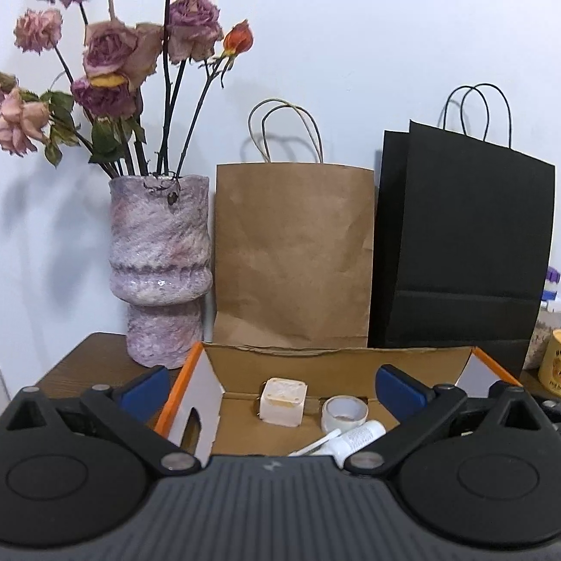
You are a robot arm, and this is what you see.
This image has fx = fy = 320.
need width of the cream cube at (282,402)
0.044 meters
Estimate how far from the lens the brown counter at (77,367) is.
0.364 meters
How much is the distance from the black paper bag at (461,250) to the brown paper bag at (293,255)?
0.210 meters
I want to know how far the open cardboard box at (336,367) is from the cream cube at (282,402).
0.075 meters
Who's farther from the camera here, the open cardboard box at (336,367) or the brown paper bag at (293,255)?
the brown paper bag
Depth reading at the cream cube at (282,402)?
0.297 meters
